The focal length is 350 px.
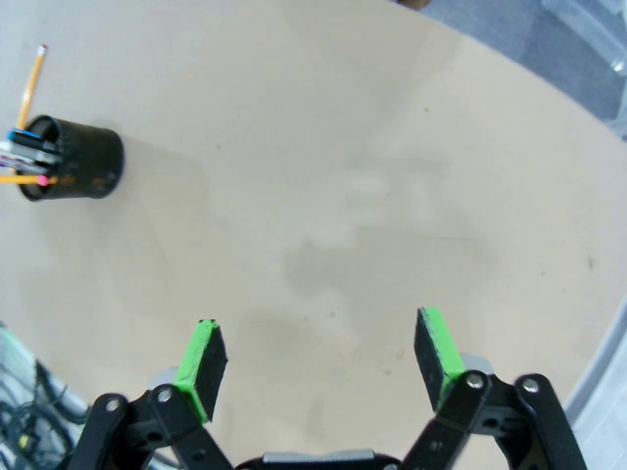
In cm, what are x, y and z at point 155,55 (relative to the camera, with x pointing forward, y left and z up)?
(32.6, 17.4, 20.5)

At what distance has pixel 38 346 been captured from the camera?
39.3cm

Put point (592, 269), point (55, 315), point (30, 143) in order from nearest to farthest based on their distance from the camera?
1. point (30, 143)
2. point (592, 269)
3. point (55, 315)

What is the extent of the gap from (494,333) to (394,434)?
15.2 cm

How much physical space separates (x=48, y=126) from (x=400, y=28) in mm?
359

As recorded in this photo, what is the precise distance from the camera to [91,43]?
1.095 ft

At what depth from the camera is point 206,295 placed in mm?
347

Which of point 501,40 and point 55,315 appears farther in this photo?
point 501,40

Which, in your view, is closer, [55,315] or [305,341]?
[305,341]

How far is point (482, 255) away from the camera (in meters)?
0.31

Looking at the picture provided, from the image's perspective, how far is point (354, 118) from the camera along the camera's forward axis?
311 millimetres

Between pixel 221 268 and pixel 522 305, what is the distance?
304mm

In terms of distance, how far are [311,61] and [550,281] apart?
32.2cm

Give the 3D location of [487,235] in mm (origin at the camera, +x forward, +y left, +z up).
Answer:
(308, -163, 6)

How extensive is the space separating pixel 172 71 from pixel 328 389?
369 millimetres

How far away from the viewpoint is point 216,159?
33.0 centimetres

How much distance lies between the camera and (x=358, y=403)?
0.34m

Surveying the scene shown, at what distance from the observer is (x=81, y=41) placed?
0.34 m

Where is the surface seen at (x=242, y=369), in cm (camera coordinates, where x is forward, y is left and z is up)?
(35.2, 7.5, -13.4)

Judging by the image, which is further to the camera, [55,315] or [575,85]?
[575,85]

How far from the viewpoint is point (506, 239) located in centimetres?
30.6

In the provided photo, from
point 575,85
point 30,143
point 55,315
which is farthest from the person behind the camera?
point 575,85

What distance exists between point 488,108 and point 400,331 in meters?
0.23
